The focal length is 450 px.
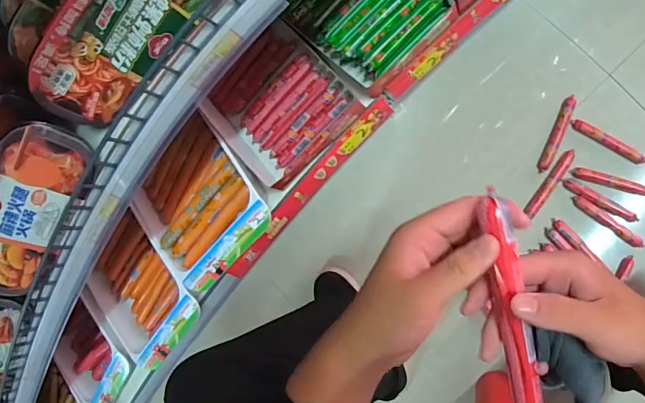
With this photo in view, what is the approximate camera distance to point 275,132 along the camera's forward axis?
781 mm

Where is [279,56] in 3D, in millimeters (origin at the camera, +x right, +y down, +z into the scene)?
(-88, -262, 797)

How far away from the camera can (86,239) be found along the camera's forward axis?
504 mm

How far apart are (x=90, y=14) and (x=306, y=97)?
45.0cm

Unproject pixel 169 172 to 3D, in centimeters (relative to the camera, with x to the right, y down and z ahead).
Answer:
(-29.4, -6.1, 83.1)

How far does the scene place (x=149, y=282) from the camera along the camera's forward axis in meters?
0.853

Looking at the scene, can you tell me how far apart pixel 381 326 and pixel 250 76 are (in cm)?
63.5

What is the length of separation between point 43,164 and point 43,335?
26.3 centimetres

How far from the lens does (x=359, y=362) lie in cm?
29.4

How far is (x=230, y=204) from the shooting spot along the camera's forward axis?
75.4 cm

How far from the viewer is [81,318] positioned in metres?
0.922

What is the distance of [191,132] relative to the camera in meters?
0.814

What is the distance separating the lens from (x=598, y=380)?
251 millimetres

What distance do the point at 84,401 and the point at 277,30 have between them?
88.3 cm

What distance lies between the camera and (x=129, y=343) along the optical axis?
0.830 m

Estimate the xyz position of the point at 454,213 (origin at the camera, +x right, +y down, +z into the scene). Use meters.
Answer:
(0.087, 0.008, 0.292)
